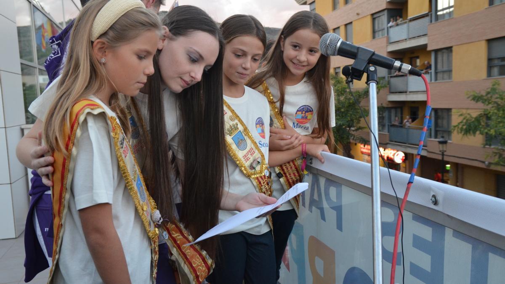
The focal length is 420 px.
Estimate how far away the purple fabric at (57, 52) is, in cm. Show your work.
Edges: (74, 19), (47, 85)
Physical size parallel to the image plane ≈ 30.1 cm
Size in pixels = √((74 − 47)² + (85 − 19)²) = 71 px
Distance from the camera = focal length × physical size / size in pixels = 420 × 30.1 / 71 = 178.1 cm
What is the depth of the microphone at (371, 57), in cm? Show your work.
Edges: (323, 35), (420, 76)
Physical size parallel to the image plane ≈ 36.9 cm
Size in pixels = √((420 − 323)² + (76 − 35)²) = 105 px
Distance from the camera = focal length × physical size / size in pixels = 420 × 36.9 / 105 = 147.6 cm
